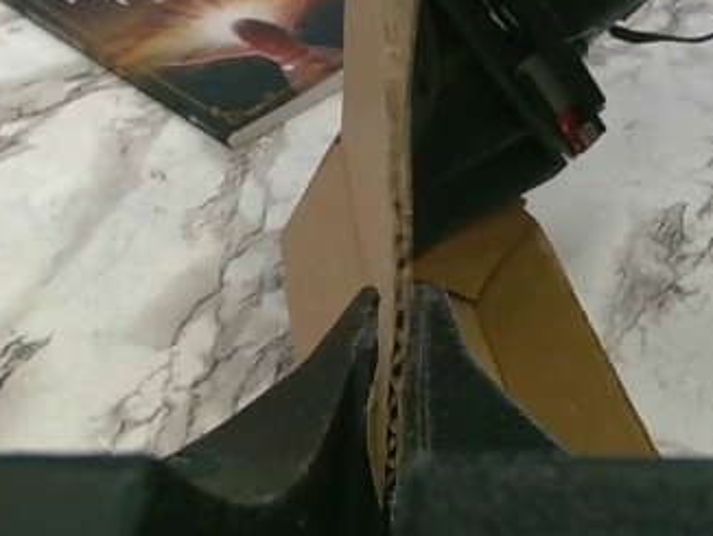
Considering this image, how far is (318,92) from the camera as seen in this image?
45.8 centimetres

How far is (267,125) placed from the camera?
1.445 ft

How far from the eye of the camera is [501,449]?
0.261 ft

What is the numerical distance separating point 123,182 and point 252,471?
0.350 metres

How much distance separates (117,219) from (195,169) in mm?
47

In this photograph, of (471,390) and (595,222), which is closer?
(471,390)

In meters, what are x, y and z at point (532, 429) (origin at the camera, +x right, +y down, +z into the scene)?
(0.018, 0.016, 0.086)

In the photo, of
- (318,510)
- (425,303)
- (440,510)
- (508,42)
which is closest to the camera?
(440,510)

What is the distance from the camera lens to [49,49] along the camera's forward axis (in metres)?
0.477

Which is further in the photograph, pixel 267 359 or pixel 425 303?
pixel 267 359

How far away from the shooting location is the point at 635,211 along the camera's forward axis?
42.3 cm

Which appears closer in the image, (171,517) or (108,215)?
(171,517)

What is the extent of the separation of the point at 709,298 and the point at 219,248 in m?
0.223

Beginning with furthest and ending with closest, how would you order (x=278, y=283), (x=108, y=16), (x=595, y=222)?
(x=108, y=16)
(x=595, y=222)
(x=278, y=283)

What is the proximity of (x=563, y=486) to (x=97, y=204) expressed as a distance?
0.384 m

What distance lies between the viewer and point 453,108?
0.291m

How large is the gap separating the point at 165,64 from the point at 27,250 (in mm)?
138

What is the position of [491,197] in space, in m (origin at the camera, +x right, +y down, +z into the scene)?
(0.050, -0.026, 0.315)

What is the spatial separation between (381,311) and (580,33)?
0.200 metres

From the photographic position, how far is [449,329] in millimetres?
120

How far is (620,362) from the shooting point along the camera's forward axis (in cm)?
35.4

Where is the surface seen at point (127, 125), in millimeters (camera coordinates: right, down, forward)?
(-114, -72, 436)

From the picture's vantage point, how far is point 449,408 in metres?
0.091
